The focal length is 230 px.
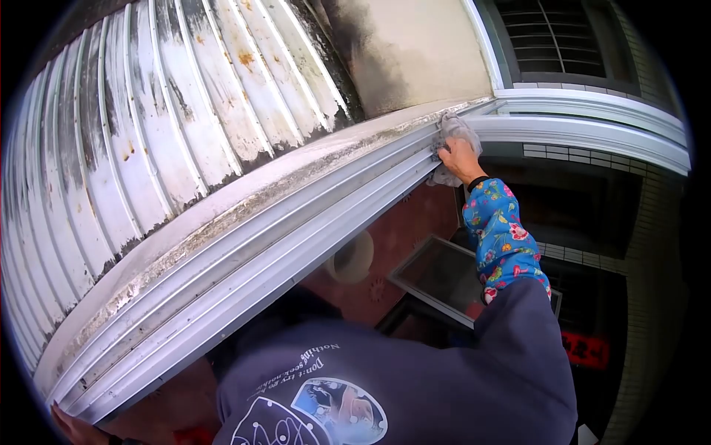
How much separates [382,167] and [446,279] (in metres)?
1.34

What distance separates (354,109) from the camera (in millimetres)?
1586

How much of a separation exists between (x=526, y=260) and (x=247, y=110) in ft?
4.87

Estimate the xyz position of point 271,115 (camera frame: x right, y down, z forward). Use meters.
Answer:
(-0.476, -0.709, 1.257)

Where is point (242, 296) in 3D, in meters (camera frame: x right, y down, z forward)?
(-0.133, 0.086, 0.261)

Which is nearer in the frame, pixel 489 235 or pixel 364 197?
pixel 489 235

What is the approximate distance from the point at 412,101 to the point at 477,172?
1104mm

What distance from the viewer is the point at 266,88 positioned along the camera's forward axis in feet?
3.96

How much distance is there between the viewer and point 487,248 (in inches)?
12.14

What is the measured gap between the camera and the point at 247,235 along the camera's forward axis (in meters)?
0.27

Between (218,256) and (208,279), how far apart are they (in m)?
0.03

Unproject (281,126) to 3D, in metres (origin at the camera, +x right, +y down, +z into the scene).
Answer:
(-0.415, -0.647, 1.316)

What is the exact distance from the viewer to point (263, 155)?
1263mm

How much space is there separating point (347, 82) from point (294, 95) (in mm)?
456

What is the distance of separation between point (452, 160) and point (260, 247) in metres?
0.38

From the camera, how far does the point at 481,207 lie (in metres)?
0.35

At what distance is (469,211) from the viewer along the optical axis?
360 millimetres

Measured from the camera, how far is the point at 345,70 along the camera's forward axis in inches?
57.06

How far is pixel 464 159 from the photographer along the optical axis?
0.39 meters
